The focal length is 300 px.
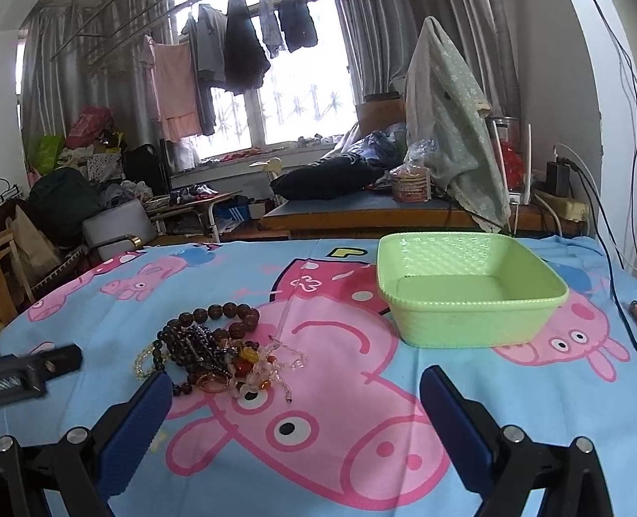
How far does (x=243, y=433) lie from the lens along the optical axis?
0.17 metres

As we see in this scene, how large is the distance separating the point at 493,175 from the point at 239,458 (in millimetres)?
509

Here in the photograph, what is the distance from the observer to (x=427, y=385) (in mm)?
98

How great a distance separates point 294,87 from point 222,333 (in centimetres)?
208.4

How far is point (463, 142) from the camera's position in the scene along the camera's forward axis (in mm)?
463

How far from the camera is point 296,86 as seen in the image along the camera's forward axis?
6.155 ft

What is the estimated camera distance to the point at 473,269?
330mm

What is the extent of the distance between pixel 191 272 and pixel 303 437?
1.175 feet

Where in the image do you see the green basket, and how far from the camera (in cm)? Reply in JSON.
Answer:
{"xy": [466, 288], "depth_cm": 30.2}

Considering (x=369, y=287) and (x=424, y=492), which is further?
(x=369, y=287)

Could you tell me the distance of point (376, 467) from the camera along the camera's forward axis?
136mm

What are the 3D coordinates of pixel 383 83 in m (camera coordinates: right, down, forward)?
(0.396, -1.036, 1.522)

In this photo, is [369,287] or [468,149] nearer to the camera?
[369,287]

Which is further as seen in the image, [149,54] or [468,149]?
[149,54]

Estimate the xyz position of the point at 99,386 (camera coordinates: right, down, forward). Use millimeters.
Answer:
(-207, 117, 208)

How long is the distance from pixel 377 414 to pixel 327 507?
7.2 cm

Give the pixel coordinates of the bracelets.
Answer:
(218, 347)

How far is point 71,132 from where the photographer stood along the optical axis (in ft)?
5.51

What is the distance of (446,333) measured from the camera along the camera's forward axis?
211 millimetres
